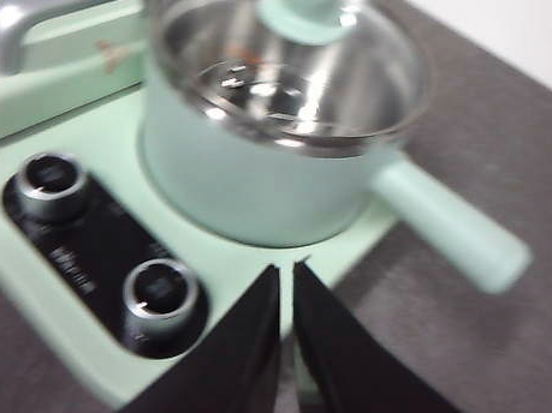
right shift needed to reach the mint-green small steamer seen at column 239, row 178? (yes/no)
No.
How far must I push the gripper forward so the fingertips line up with the mint-green small steamer seen at column 239, row 178 in cm?
14.2 cm.
